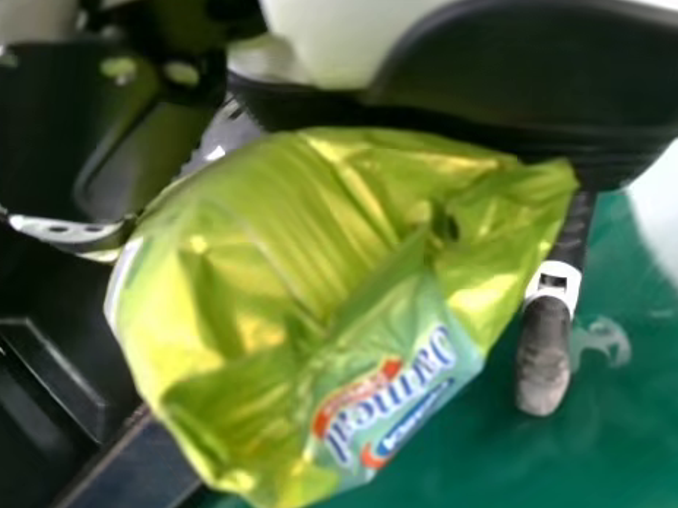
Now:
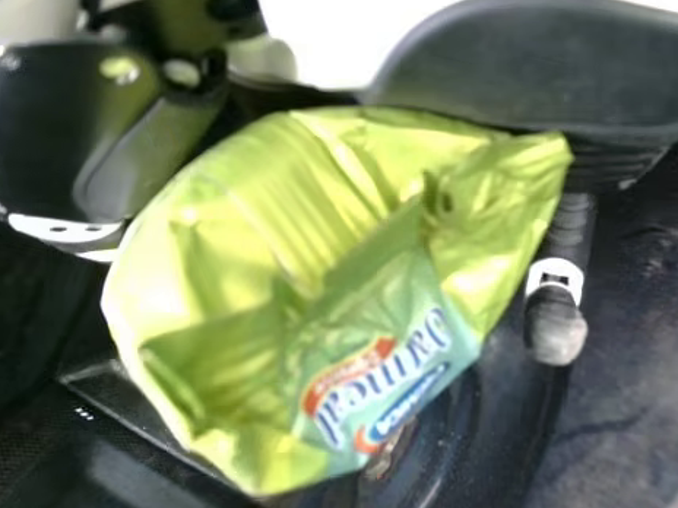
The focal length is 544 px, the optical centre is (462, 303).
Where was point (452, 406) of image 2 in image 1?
hidden
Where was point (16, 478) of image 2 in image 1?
out of view
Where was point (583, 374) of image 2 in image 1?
hidden
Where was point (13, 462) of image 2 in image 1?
out of view
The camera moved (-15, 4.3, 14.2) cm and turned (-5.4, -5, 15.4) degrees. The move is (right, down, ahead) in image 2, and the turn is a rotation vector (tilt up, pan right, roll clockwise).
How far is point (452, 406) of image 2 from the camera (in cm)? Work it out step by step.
Same point in image 1: hidden, so can't triangulate
Depth by eye ~ 20.6 cm
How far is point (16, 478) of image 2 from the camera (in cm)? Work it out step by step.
Same point in image 1: out of view, so can't triangulate
Depth by eye ~ 23.3 cm
